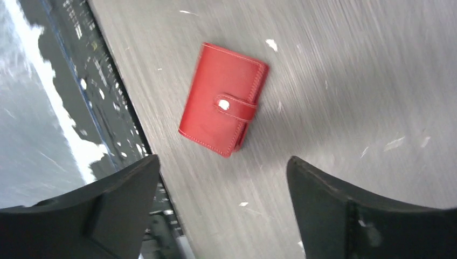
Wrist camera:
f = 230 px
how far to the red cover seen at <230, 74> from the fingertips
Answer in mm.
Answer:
113 millimeters
